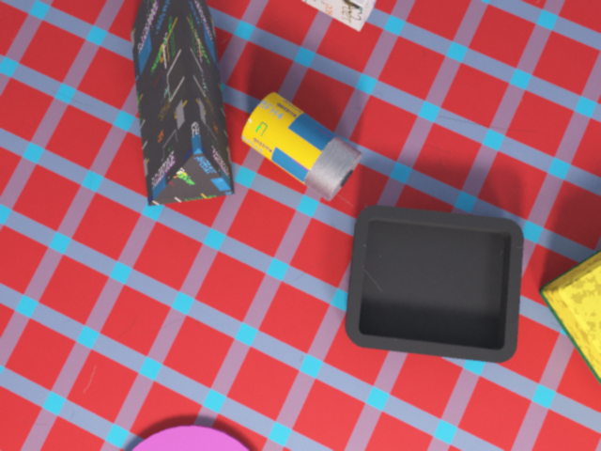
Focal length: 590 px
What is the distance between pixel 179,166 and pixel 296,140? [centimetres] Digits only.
7.1
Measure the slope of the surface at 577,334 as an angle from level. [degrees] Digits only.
90
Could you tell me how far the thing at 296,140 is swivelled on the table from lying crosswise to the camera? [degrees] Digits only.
36
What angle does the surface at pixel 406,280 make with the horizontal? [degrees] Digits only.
0
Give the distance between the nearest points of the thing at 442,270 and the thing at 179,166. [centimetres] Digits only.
7.3
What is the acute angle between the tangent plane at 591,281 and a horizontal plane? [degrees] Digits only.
0
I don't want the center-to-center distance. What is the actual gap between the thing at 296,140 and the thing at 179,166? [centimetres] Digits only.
1.0
